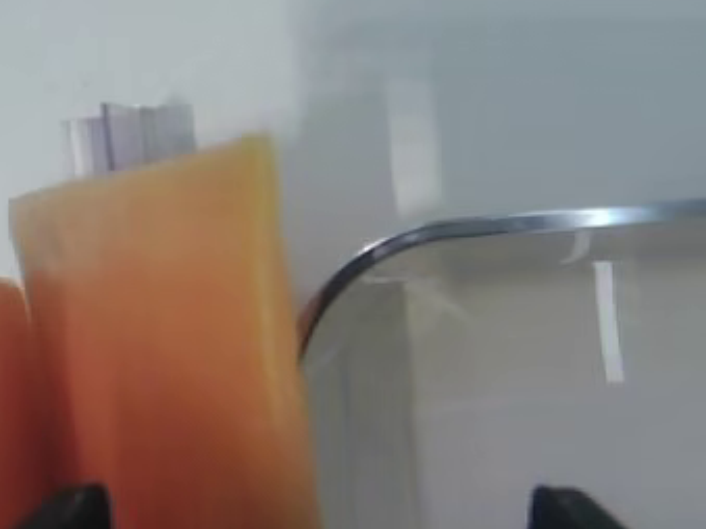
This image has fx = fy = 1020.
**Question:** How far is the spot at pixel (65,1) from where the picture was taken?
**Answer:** 18.1 centimetres

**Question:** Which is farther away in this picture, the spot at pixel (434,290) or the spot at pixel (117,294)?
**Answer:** the spot at pixel (434,290)

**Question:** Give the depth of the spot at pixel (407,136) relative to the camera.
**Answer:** 18.4 centimetres

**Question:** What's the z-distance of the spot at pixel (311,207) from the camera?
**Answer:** 18.5 centimetres

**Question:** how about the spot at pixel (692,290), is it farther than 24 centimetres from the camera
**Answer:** no

